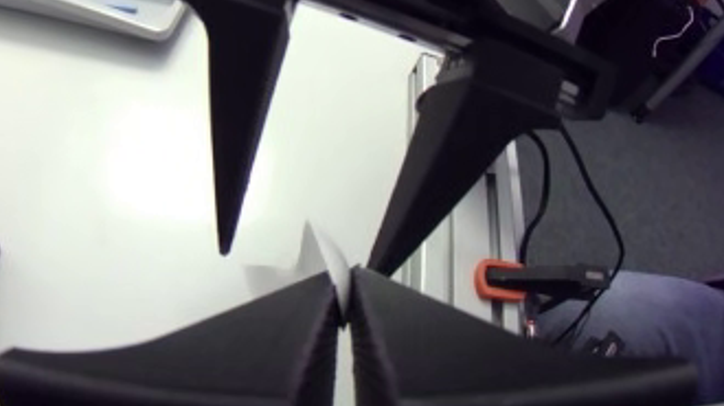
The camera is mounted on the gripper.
* **greater camera distance (pixel column 646, row 16, pixel column 336, row 183):** pixel column 646, row 16
* **camera-to-pixel column 332, row 167 distance (millimetres):** 402
* **pixel column 696, row 38 distance from lens (millimetres):** 1453
* **direct distance pixel column 696, row 38–pixel column 646, row 16 (millimetres):** 365
* **nearest pick (pixel column 481, row 334, pixel column 663, row 31):** pixel column 481, row 334
* **3D distance between pixel column 477, row 251 and pixel column 336, row 183 (millimetres):** 123
* **pixel column 663, row 31 to pixel column 332, row 167 dist (millimetres):** 1475
* **depth to pixel column 477, row 251 (millimetres):** 370
